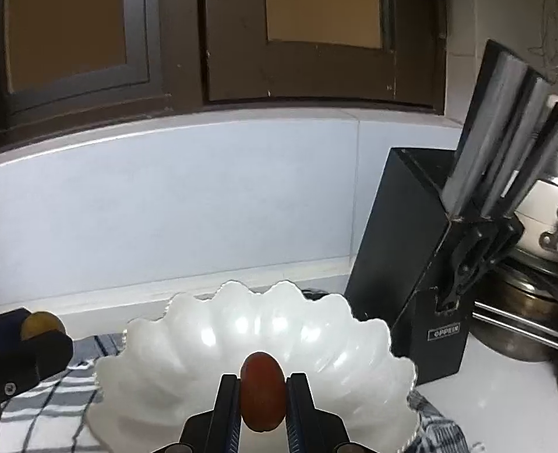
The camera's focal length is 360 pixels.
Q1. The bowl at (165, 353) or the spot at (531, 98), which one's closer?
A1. The spot at (531, 98) is closer.

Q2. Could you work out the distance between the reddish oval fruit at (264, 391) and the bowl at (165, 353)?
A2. 0.273 metres

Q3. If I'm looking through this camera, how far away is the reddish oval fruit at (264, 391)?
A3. Somewhere near 0.110 metres.

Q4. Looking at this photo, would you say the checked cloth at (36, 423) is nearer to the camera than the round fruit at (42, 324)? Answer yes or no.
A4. no

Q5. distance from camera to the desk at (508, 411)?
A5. Its depth is about 0.291 metres.

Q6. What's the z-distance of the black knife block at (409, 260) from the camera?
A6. Somewhere near 0.303 metres.

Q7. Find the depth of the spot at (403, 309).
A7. Somewhere near 0.318 metres.

